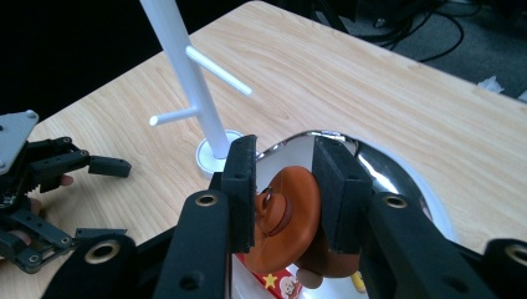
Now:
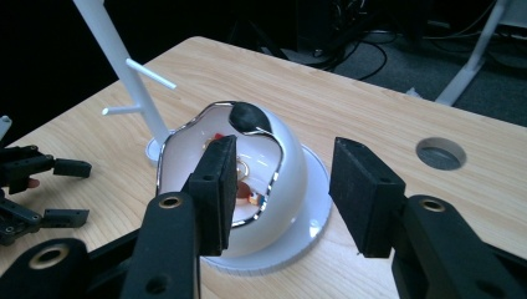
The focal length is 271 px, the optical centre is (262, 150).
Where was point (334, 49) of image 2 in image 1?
[401, 20]
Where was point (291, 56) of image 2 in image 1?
[348, 26]
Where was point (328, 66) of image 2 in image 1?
[390, 40]
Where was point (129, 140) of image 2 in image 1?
[175, 133]
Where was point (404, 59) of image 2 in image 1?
[486, 38]
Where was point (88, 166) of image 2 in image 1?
[128, 166]
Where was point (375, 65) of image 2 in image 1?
[448, 43]
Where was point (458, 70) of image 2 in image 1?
out of view
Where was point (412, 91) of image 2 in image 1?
[491, 80]
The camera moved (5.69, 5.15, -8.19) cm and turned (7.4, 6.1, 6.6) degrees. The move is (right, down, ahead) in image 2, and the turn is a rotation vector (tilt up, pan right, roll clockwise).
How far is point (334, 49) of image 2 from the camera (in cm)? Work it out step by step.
Match in image 1: (401, 20)
Lens distortion: small
Without the rotation = (401, 20) rotated by (-7.4, -6.1, -6.6) degrees = (348, 53)
Parallax in x = 348 - 334 = 14 px
Pixels from centre = 348 - 262 = 86 px
Depth = (focal length * move right - pixels from centre * move ahead) / parallax = (271 * 5.69 - 86 * (-8.19)) / 14 = (1541.99 - (-704.34)) / 14 = 2246.33 / 14 = 160.5 cm
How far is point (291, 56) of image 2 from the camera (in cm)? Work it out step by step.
Match in image 1: (348, 26)
Lens distortion: small
Without the rotation = (348, 26) rotated by (-7.4, -6.1, -6.6) degrees = (302, 62)
Parallax in x = 302 - 291 = 11 px
Pixels from centre = 302 - 262 = 40 px
Depth = (focal length * move right - pixels from centre * move ahead) / parallax = (271 * 5.69 - 40 * (-8.19)) / 11 = (1541.99 - (-327.6)) / 11 = 1869.59 / 11 = 170.0 cm
